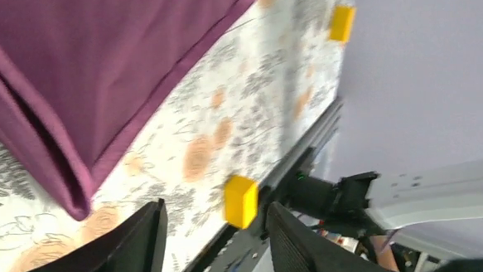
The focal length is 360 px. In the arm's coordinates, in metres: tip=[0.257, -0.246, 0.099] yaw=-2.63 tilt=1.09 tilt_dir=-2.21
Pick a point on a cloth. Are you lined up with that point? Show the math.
Cloth: at (63, 41)
Going straight down, the gripper lands at: (83, 160)
Error right in the picture ≈ -0.001 m
Error up in the picture ≈ 0.060 m
Picture right, in the arm's axes = (cos(yaw), sin(yaw)) = (cos(-2.63), sin(-2.63)) = (-0.872, -0.490)
Picture up, in the arm's axes = (-sin(yaw), cos(yaw)) = (0.490, -0.872)
Move = error right × picture right + error up × picture up = -0.001 × (-0.872, -0.490) + 0.060 × (0.490, -0.872) = (0.030, -0.052) m
Goal = tip + move = (0.257, -0.246) + (0.030, -0.052) = (0.287, -0.298) m
Length of the move = √(0.030² + (-0.052)²) = 0.060 m
Lined up (within 0.02 m)? 0.060 ≥ 0.02, so no
